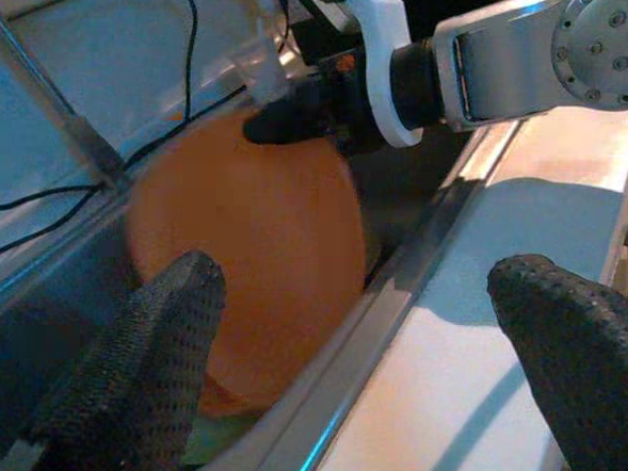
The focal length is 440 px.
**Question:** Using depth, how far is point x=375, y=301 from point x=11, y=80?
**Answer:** About 472mm.

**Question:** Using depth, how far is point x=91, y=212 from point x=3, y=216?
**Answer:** About 90mm.

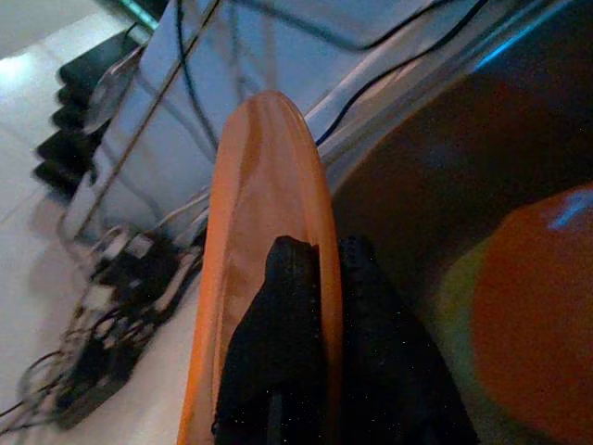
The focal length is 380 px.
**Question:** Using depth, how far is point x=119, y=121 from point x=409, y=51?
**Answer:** About 420mm.

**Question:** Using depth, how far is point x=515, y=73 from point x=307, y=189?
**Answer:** About 284mm.

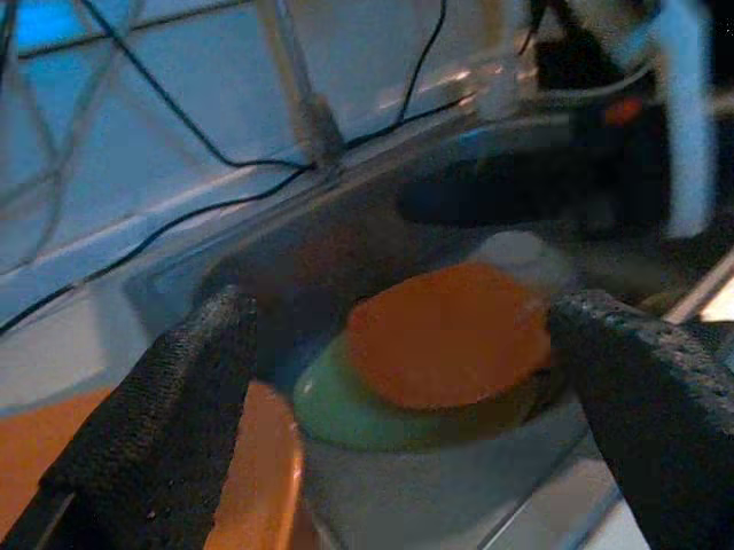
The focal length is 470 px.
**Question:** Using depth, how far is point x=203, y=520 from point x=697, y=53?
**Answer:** About 192mm.

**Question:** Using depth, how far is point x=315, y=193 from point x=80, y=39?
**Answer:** About 255mm.

